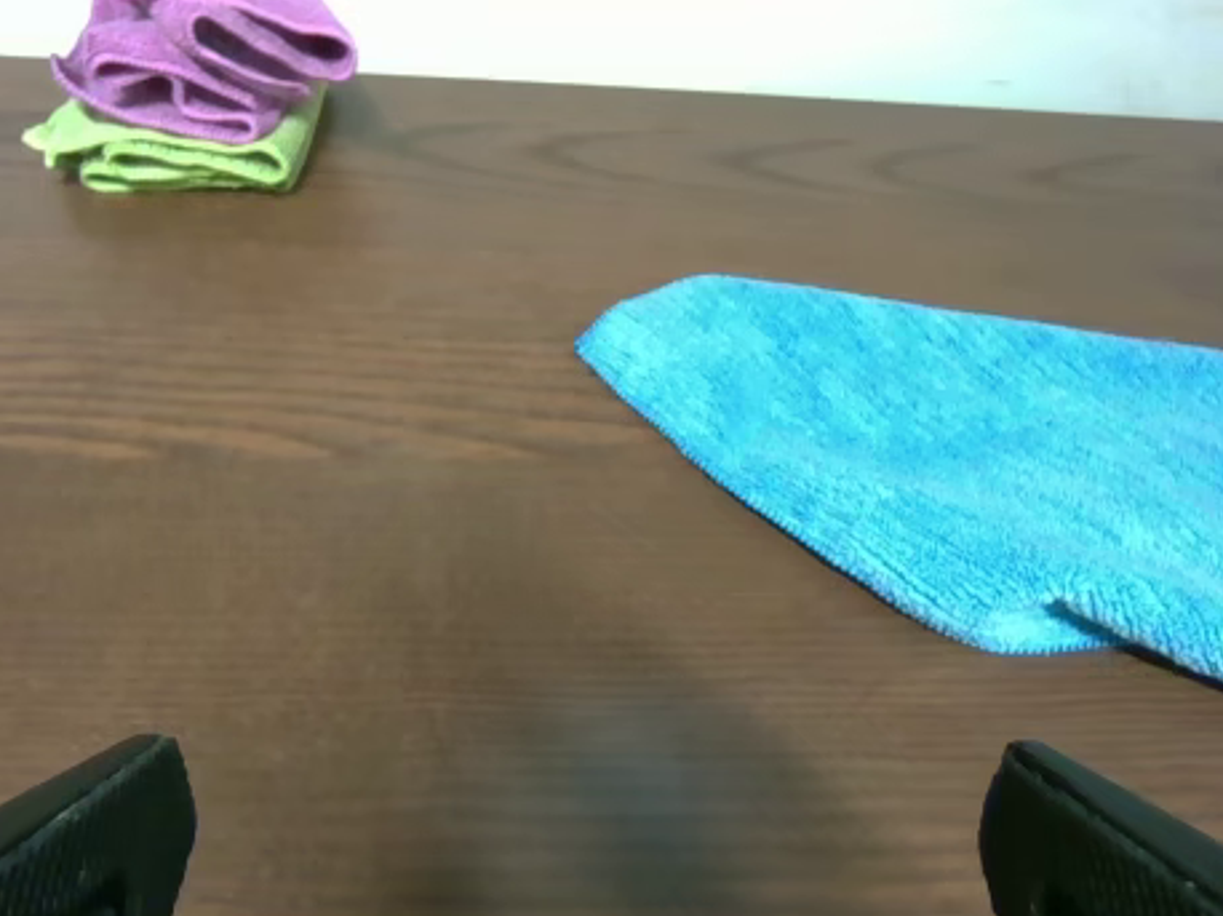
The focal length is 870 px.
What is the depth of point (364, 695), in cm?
25.0
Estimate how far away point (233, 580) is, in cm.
27.4
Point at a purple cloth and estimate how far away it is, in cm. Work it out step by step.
Pixel: (268, 38)
Opposite edges: (177, 46), (353, 46)
Span in the image = 353 - 177 = 176 px
Actual span ≈ 8.4 cm
Distance = focal length · actual span / span in the image = 870 · 8.4 / 176 = 41.5 cm
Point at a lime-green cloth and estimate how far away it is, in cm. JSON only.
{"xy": [126, 158], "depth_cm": 41.7}
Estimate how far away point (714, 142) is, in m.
0.529
